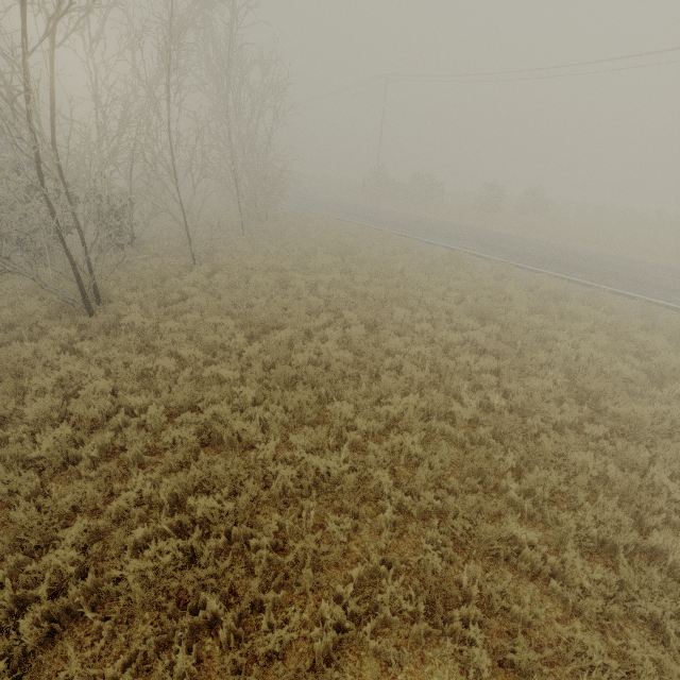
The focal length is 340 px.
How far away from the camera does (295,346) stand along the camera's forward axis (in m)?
9.08

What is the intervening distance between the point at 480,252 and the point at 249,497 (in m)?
17.9

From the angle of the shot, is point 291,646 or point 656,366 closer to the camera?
point 291,646

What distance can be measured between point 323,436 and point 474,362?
490 centimetres

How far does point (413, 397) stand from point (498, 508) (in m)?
2.36

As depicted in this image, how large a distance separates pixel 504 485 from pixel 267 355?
19.0 ft

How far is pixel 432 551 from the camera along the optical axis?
4328 mm

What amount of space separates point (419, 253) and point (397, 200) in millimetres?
22878

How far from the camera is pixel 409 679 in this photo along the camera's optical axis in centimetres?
360

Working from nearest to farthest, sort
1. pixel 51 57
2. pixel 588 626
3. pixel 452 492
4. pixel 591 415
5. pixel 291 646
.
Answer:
1. pixel 291 646
2. pixel 588 626
3. pixel 452 492
4. pixel 591 415
5. pixel 51 57

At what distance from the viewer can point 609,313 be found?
12.0m

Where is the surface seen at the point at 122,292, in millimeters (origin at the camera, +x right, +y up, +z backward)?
(-7299, 1588, -11422)

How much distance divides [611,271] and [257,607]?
19.2m

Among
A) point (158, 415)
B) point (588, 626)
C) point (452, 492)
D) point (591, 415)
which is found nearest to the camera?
point (588, 626)

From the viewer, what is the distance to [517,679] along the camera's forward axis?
3.64 meters

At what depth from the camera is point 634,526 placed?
5.19 metres

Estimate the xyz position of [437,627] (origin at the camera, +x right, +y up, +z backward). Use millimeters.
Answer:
(1136, -3360, -3975)

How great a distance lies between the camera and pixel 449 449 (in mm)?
6012

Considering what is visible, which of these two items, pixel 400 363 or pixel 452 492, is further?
pixel 400 363

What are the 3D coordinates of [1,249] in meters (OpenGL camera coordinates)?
(-8.40, 2.25, -8.44)

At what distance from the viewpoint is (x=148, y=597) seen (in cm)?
391

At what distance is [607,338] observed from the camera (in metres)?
10.1

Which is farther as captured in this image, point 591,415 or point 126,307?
point 126,307
